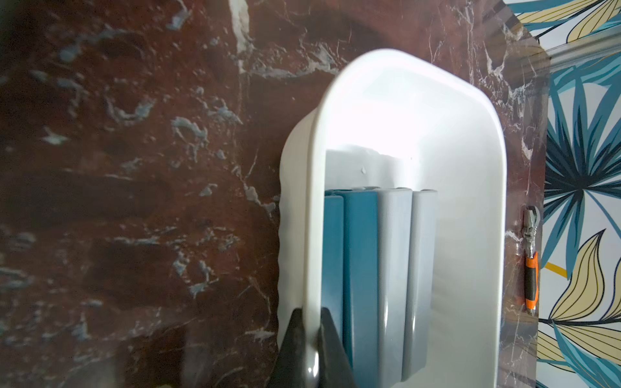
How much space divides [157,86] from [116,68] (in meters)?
0.016

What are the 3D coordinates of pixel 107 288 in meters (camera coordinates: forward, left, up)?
(0.098, 0.091, -0.040)

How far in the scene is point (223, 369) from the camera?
0.126 meters

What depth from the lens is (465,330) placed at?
176mm

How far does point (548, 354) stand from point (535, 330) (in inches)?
4.60

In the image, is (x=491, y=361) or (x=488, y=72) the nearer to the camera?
(x=491, y=361)

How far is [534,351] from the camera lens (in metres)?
0.467

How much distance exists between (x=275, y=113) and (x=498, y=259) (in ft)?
0.617

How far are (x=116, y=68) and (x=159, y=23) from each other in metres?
0.029

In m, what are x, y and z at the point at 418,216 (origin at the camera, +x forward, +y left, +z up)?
(0.153, -0.077, -0.015)

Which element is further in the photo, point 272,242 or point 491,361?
point 491,361

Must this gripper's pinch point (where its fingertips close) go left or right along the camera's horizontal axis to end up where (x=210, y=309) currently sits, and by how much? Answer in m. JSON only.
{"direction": "left", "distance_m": 0.055}

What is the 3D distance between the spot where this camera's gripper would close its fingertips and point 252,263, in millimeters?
52

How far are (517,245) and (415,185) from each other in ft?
1.130

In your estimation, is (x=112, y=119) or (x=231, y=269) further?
(x=231, y=269)

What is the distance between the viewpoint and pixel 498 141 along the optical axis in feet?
0.504

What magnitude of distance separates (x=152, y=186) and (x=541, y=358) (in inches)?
33.34

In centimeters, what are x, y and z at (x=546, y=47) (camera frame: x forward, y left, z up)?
(47.1, -51.8, 29.8)

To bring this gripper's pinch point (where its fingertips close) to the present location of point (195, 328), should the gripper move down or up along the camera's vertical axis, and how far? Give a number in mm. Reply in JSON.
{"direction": "down", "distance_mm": 18}

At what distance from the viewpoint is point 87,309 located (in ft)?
0.309

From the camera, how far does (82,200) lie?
9.2cm

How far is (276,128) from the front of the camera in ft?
0.451

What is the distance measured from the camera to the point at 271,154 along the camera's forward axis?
0.136 meters

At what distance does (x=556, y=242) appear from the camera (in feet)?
1.640

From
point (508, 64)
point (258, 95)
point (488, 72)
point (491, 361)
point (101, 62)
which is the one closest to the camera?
point (101, 62)

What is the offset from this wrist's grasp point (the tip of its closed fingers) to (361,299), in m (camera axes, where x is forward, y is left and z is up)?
(0.036, -0.031, -0.009)

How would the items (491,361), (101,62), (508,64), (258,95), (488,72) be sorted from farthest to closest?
1. (508,64)
2. (488,72)
3. (491,361)
4. (258,95)
5. (101,62)
